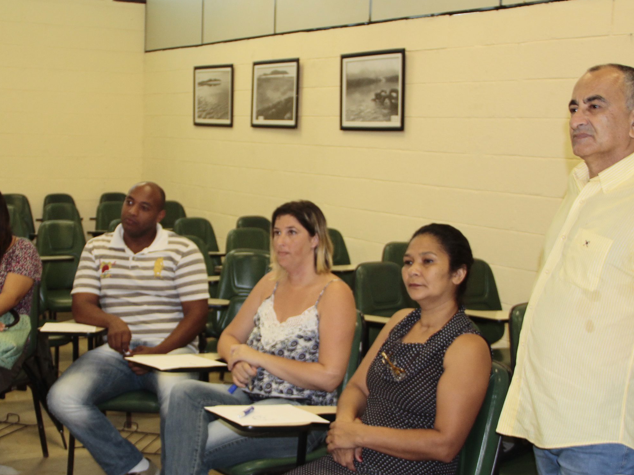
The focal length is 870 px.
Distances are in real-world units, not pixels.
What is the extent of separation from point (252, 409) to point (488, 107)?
309cm

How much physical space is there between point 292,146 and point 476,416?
4.63 m

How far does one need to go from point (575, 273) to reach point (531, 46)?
2.97 m

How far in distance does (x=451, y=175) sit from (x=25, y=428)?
2.82 metres

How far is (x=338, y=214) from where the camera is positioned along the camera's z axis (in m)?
6.20

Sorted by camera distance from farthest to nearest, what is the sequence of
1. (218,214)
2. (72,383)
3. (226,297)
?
(218,214)
(226,297)
(72,383)

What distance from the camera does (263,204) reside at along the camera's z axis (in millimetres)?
7088

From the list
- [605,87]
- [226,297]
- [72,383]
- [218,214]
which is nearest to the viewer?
[605,87]

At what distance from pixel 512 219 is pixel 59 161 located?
5199 millimetres

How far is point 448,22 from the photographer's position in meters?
5.30

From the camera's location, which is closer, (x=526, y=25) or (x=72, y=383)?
(x=72, y=383)

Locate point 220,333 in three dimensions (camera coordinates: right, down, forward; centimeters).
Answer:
(-41, 42, 370)

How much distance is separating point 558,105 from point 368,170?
157cm

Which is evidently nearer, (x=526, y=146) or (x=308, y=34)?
(x=526, y=146)

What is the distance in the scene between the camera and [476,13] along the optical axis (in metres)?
5.12

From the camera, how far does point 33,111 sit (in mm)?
8357

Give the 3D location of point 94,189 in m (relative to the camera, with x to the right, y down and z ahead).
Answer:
(-2.28, -0.50, 8.76)

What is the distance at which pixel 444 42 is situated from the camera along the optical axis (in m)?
5.32

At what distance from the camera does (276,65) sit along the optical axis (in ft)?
22.4

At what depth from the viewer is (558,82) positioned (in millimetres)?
4632

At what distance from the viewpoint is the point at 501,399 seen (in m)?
2.27

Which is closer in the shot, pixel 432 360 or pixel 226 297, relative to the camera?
pixel 432 360

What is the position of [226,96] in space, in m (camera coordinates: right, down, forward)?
(-0.78, -1.22, 7.51)
